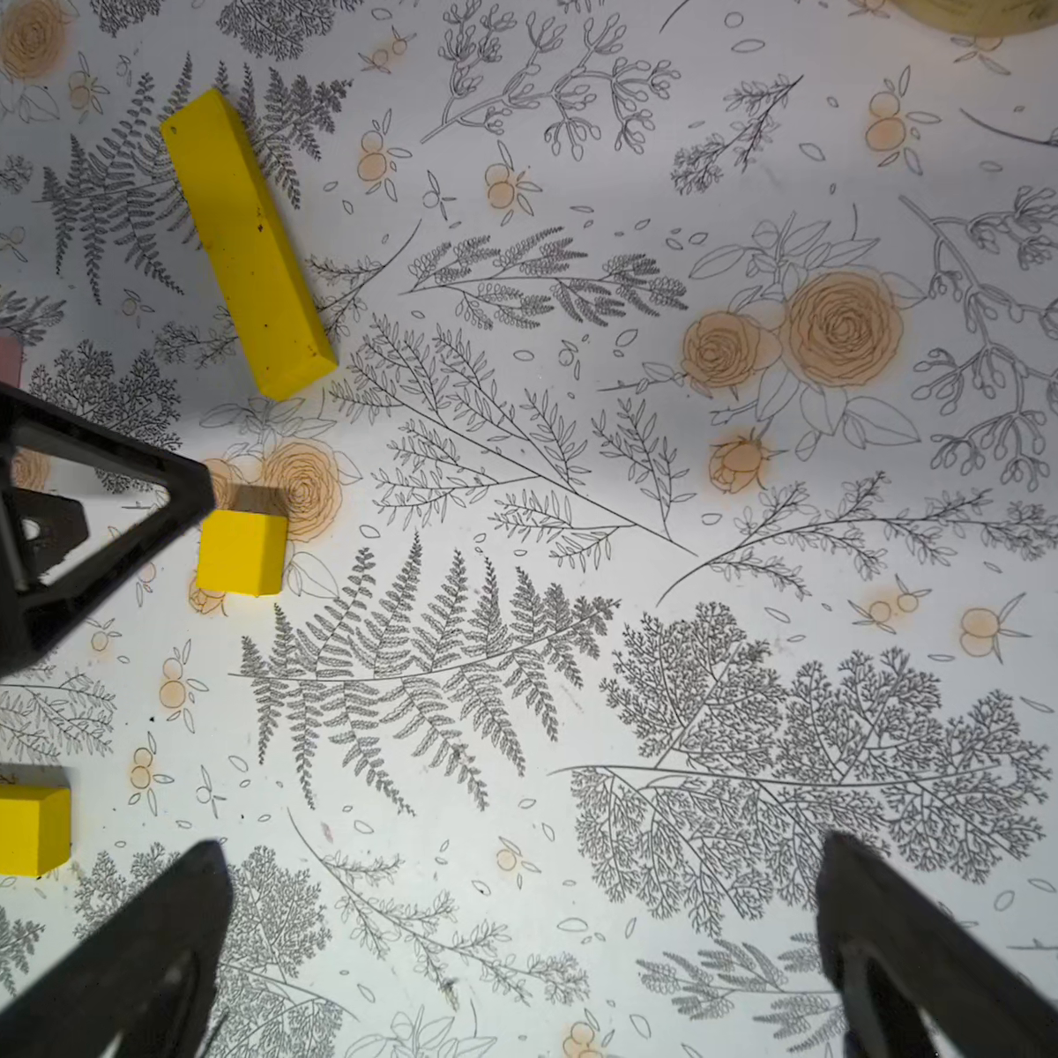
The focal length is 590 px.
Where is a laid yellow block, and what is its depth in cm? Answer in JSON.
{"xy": [242, 548], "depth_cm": 23.7}
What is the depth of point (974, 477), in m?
0.20
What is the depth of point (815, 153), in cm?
21.5
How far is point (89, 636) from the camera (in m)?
0.27
